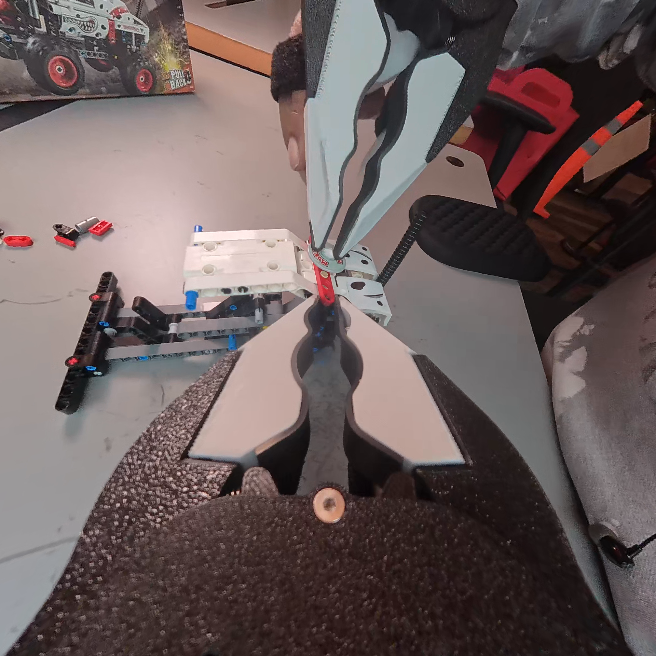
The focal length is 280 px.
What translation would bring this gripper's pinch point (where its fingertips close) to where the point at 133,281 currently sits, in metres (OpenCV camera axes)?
(-0.153, -0.022, 0.064)

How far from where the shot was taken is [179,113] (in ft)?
1.23

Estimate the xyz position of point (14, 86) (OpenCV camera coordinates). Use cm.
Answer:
(-33.5, -25.8, 29.4)

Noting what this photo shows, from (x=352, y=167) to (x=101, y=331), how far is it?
0.37 metres

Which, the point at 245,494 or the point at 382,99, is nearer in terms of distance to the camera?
the point at 245,494

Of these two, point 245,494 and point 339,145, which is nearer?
point 245,494

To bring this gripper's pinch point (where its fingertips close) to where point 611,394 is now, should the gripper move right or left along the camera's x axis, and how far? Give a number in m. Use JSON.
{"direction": "right", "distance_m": 0.211}

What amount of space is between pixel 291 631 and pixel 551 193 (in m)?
2.75

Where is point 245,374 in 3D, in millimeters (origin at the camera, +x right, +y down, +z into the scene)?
(-26, 15, 87)

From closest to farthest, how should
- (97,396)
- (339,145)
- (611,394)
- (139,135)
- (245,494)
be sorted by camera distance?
(245,494)
(339,145)
(97,396)
(611,394)
(139,135)

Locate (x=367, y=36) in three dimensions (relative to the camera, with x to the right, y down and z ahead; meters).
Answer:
(0.016, -0.121, 0.114)

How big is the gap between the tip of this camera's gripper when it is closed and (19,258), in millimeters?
239

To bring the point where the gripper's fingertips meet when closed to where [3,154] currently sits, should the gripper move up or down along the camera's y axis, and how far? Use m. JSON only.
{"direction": "up", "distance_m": 0.149}

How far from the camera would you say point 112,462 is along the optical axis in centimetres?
15.1

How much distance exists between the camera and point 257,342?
0.10 meters

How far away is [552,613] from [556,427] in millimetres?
251

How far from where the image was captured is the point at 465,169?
49.3 cm

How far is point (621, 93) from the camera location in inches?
27.89

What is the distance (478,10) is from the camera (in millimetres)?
117

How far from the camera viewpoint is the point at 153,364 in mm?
185

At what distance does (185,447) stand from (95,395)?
14.8cm

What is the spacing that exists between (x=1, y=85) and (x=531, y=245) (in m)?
0.62

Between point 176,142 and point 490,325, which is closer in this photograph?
point 490,325

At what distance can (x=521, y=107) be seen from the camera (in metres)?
0.67

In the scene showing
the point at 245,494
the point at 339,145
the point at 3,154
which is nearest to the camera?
the point at 245,494

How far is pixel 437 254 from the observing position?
31.7 cm

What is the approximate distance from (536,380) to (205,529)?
0.30 metres
